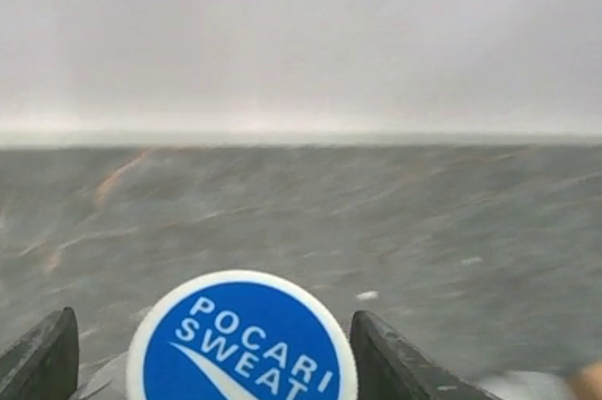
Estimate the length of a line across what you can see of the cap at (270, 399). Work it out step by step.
Physical size ~ 3.4 cm
Endpoints: (126, 399), (355, 399)
Size in the image = 355 - 126 = 229 px
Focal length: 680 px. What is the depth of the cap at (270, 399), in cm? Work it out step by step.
Distance from the camera = focal length * physical size / size in the image = 680 * 3.4 / 229 = 10.1 cm
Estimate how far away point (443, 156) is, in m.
0.588
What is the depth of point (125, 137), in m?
0.545
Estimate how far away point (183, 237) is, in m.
0.495
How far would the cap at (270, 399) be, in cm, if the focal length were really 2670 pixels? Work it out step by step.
Distance from the camera = focal length * physical size / size in the image = 2670 * 3.4 / 229 = 39.6 cm
